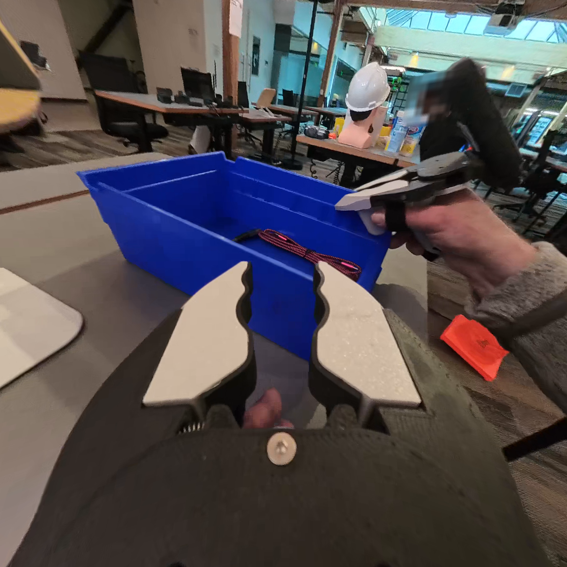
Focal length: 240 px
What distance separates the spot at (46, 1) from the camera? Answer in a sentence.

In this image, the depth of the spot at (46, 1) is roughly 149.1 inches.

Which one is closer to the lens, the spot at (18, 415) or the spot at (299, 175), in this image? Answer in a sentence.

Comparing how far the spot at (18, 415) and the spot at (299, 175) are from the camera, the nearer is the spot at (18, 415).

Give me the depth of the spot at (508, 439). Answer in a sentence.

In camera coordinates, the spot at (508, 439) has a depth of 39.1 inches.

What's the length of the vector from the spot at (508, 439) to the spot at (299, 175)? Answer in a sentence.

The distance of the spot at (508, 439) from the spot at (299, 175) is about 54.6 inches.

